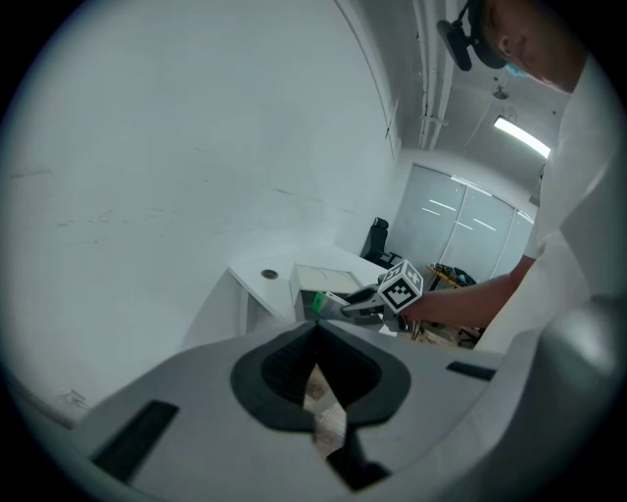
The z-distance from the camera to the surface at (265, 209) is 20 inches.
Seen from the camera, the surface at (425, 339) lies at a depth of 51 inches.
The distance from the camera to the surface at (402, 210) is 88 inches.
Ranking the surface at (266, 296) and the surface at (421, 256) by depth, the farther comes out as the surface at (421, 256).
Relative to the camera, the surface at (223, 207) sits at a depth of 15 inches.
